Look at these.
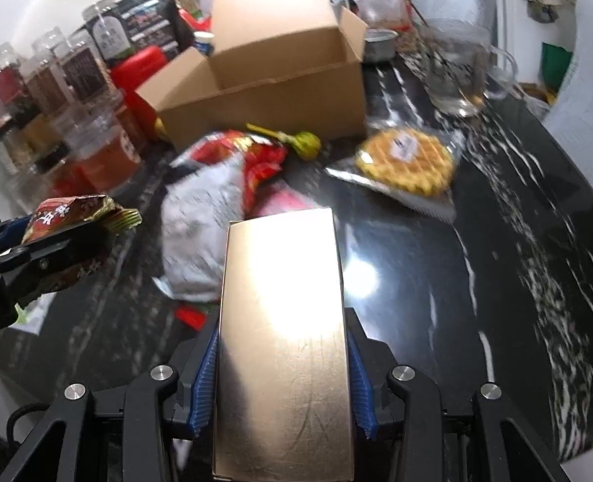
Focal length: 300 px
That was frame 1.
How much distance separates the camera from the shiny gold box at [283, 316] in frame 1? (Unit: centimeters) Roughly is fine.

10

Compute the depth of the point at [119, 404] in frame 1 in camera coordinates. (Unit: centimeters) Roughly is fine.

6

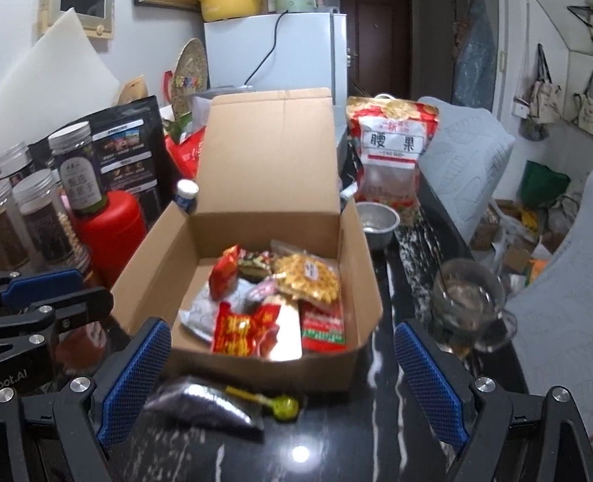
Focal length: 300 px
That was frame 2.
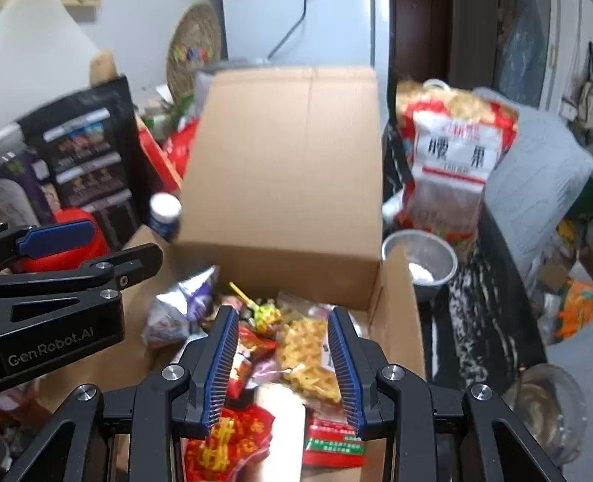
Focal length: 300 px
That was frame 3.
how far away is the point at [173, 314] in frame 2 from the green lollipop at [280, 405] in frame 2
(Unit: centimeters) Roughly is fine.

20

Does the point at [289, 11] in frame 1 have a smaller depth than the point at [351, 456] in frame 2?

no

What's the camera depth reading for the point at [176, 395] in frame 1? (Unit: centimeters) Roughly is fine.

7

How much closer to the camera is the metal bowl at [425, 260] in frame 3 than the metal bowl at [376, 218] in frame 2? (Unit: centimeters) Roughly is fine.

15

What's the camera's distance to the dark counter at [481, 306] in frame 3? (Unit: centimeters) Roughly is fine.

35

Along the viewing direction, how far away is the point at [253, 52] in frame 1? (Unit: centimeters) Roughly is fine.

45

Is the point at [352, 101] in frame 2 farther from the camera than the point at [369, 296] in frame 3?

yes

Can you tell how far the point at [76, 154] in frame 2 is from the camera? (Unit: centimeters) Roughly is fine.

28

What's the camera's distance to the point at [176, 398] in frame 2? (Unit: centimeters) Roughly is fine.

25

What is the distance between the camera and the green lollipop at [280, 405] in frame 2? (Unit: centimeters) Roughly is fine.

28

